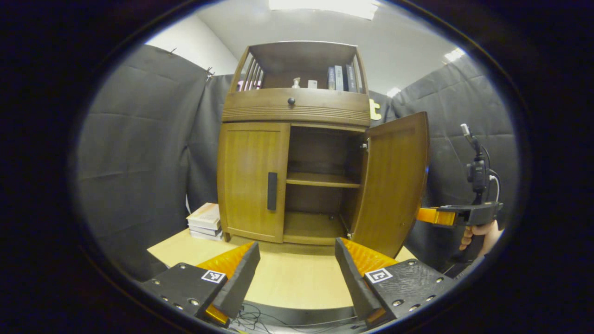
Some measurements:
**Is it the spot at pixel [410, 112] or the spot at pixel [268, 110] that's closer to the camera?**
The spot at pixel [268, 110]

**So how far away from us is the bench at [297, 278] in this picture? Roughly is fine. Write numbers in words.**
Four hundred forty-two millimetres

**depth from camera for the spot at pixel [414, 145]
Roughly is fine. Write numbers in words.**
Two hundred forty-three millimetres

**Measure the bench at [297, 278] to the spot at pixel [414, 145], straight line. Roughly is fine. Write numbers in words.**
Six hundred thirty-eight millimetres

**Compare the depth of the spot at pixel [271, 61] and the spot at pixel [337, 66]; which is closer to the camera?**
The spot at pixel [337, 66]

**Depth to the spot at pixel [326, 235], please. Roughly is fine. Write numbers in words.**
Six hundred thirty-eight millimetres

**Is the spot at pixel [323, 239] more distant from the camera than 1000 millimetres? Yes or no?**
No

